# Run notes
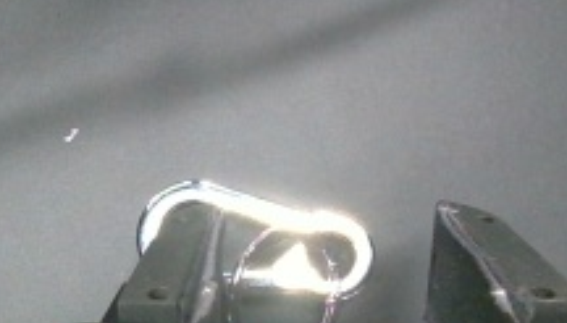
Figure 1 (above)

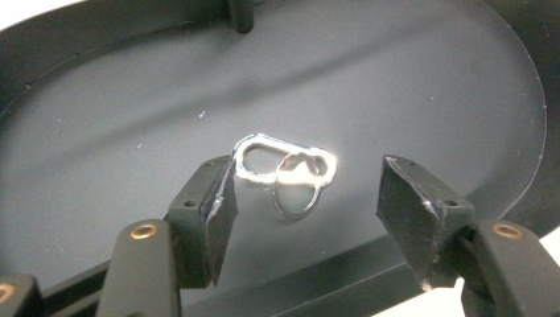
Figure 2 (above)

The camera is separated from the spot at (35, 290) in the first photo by 0.118 metres.
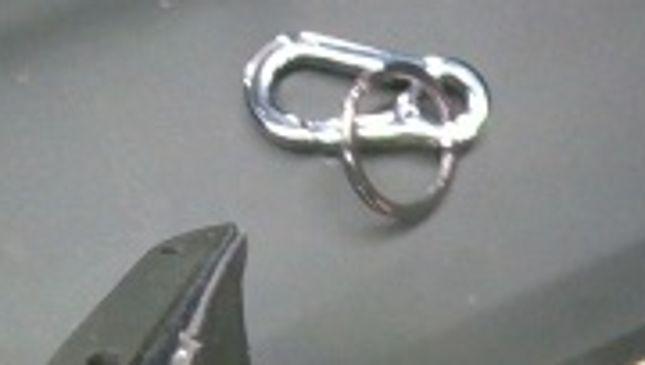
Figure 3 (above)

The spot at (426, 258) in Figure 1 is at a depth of 0.127 metres.
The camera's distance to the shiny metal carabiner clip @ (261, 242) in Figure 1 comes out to 0.124 metres.
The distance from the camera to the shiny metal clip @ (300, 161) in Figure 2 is 0.142 metres.
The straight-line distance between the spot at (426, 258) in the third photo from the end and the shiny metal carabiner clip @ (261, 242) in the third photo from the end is 0.037 metres.
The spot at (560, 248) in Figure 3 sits 0.158 metres from the camera.
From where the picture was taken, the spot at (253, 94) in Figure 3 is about 0.165 metres away.
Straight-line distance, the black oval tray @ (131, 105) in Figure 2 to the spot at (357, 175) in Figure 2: 0.117 metres.
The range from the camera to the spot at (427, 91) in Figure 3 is 0.165 metres.
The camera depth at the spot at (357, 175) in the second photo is 0.143 metres.
